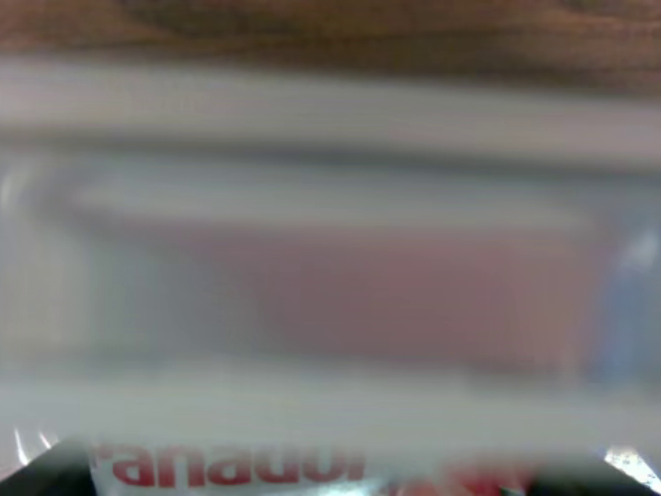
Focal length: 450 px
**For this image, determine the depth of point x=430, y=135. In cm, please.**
10.4cm or so.

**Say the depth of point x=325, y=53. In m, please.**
Estimated at 0.096m.

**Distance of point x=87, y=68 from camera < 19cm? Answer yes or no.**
Yes

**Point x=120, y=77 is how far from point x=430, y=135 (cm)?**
Approximately 7.0cm.

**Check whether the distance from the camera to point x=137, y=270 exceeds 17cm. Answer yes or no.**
No

